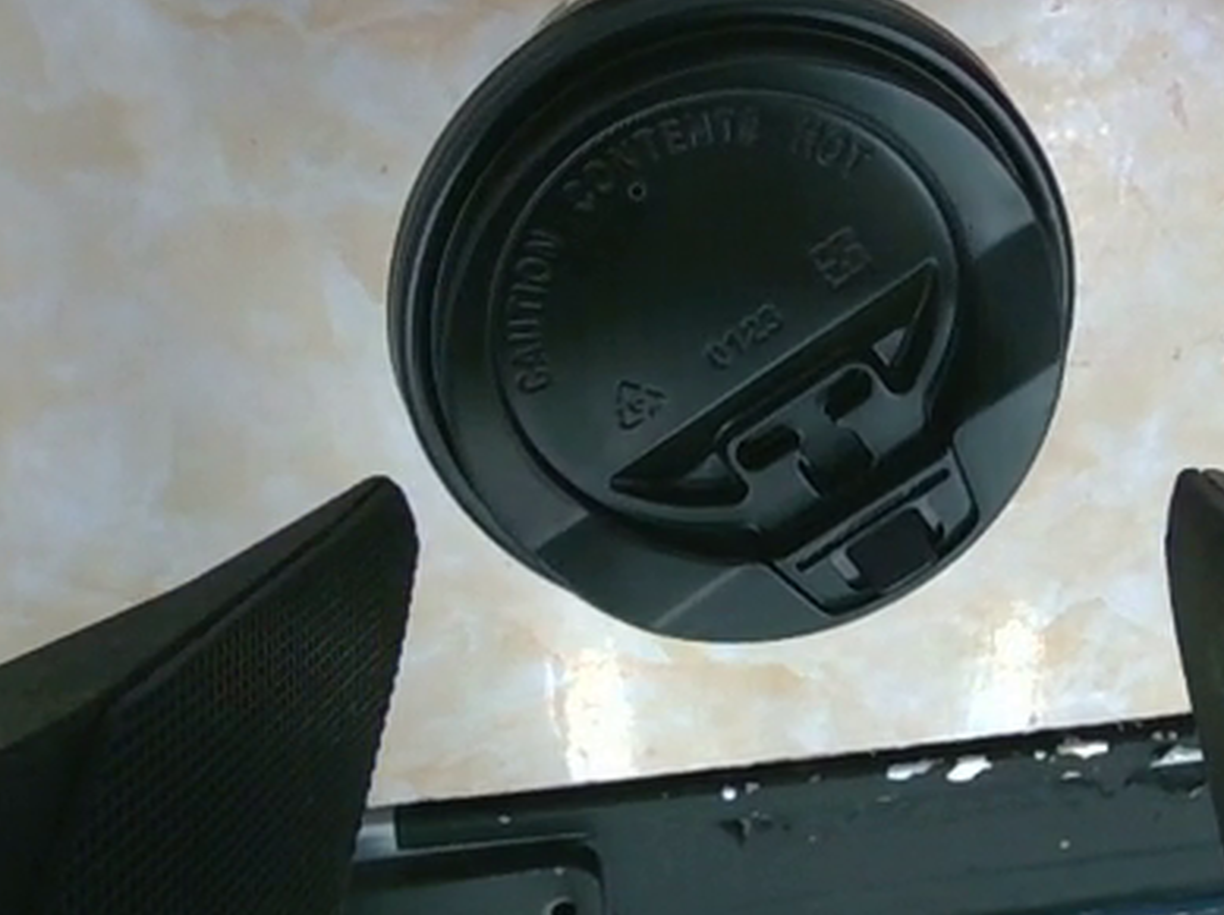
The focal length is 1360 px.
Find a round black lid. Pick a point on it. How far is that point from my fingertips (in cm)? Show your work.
Where the fingertips would meet: at (789, 507), depth ≈ 14.9 cm
Round black lid: at (734, 275), depth ≈ 16.2 cm
Forward = object depth − fingertip depth = 16.2 − 14.9 = 1.3 cm
Right of the fingertips ≈ -0.7 cm
Down from the fingertips ≈ -2.6 cm
Distance = √(forward² + right² + down²) = √(1.3² + (-0.7)² + (-2.6)²) = 3.0 cm
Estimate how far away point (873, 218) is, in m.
0.162
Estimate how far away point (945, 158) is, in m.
0.161
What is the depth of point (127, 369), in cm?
27.7
